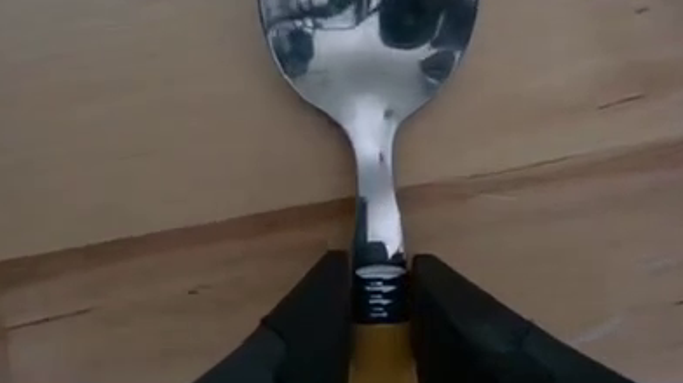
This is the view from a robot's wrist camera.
Depth of point (x=666, y=267) from the viewer, in m? -> Around 0.110 m
Give me the depth of point (x=649, y=154). Use m. -> Around 0.110 m
Distance of point (x=77, y=4) from the lens, in m? -> Around 0.104 m
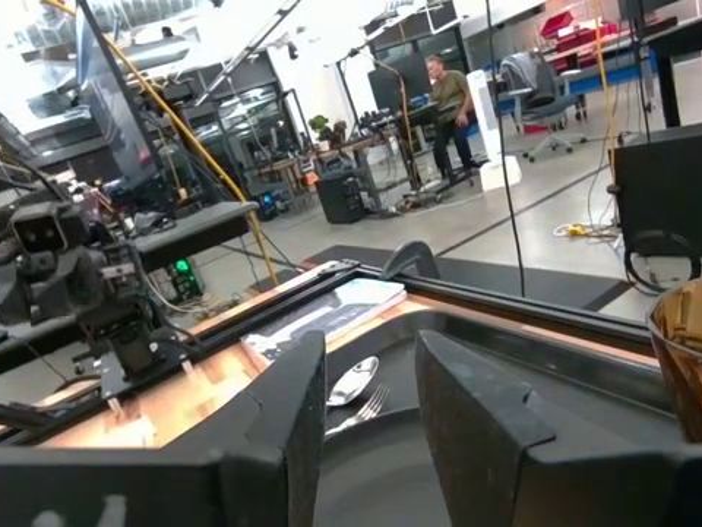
Depth of the person at (x=454, y=95) from the viewer, in m? -> Around 5.285 m
Give me the depth of point (x=518, y=24). Use m. -> Around 5.770 m
Distance of point (x=247, y=131) from the lens, in m? -> Around 5.607 m
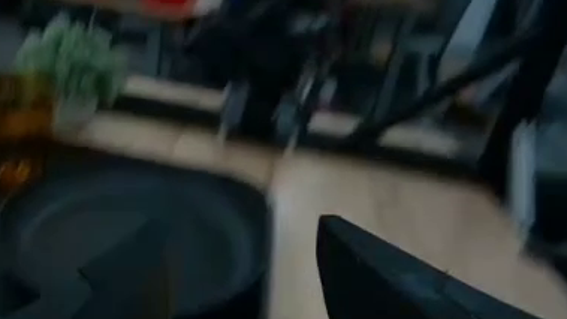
Depth of point (x=409, y=77) from the viewer, in m? -> Around 2.368 m
Give me the depth of the cup at (x=15, y=125). Use m. -> Around 0.518 m
Distance of point (x=299, y=220) from the lens, in m? -> Around 0.573 m
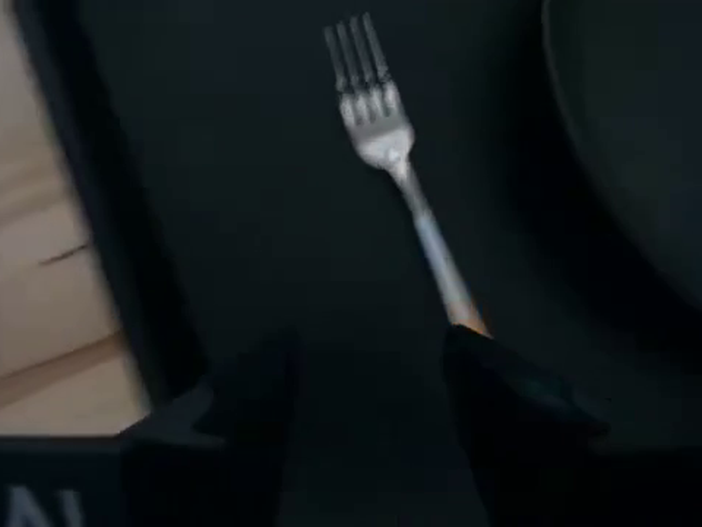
Depth of the fork at (x=378, y=117) from the viewer, in m? -> Around 0.187 m
Give me the depth of point (x=420, y=106). Use m. -> Around 0.188 m
Distance of point (x=331, y=54) from the lens, in m? -> Around 0.191 m
